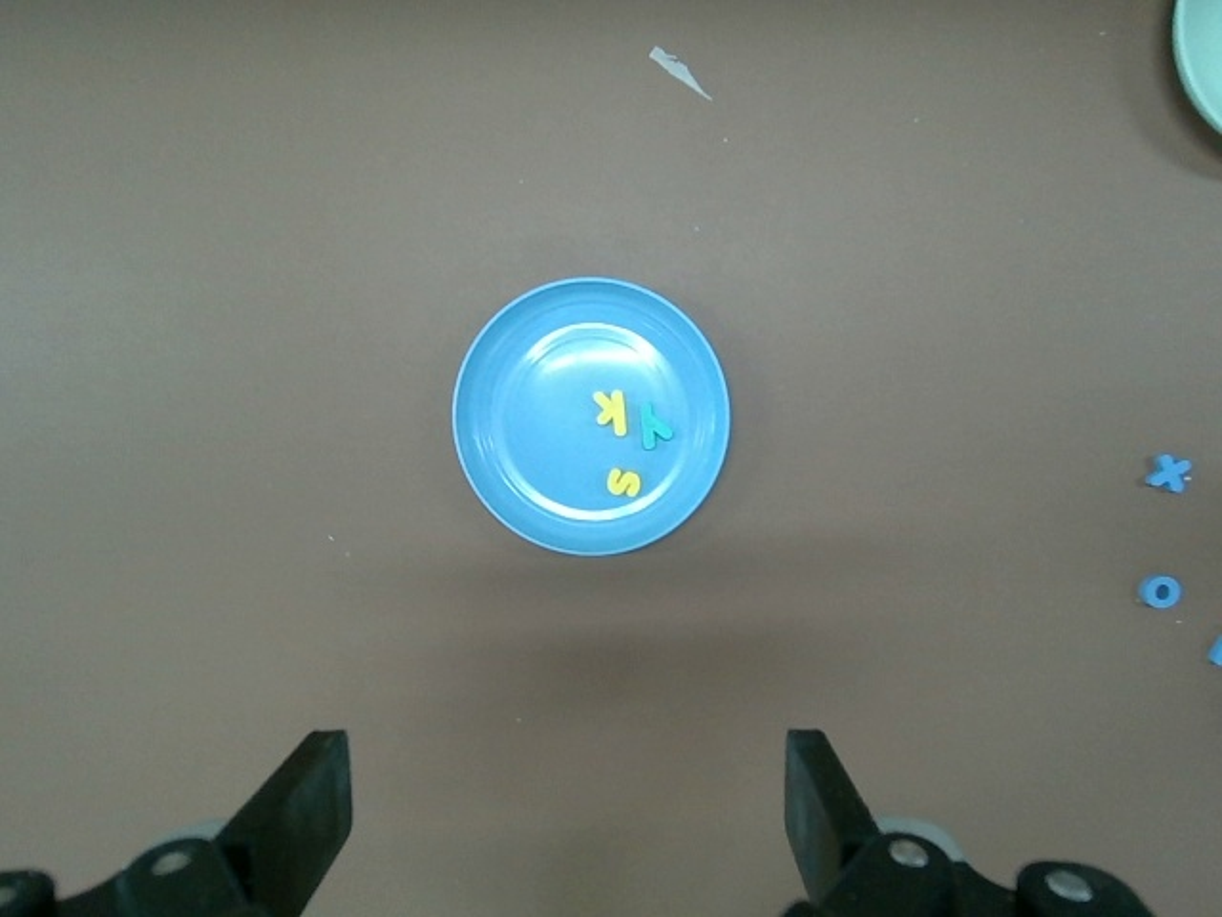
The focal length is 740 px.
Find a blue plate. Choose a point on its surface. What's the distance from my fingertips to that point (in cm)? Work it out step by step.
Where the fingertips would meet: pixel (570, 746), depth: about 16.4 cm
Blue plate: pixel (592, 400), depth: about 54.1 cm
Forward = object depth - fingertip depth = 54.1 - 16.4 = 37.7 cm
Right of the fingertips: about -0.7 cm
Down from the fingertips: about -11.1 cm
Total distance = sqrt(forward^2 + right^2 + down^2) = sqrt(37.7^2 + (-0.7)^2 + (-11.1)^2) = 39.3 cm
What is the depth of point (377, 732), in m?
0.578
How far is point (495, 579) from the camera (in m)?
0.564
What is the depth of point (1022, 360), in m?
0.534
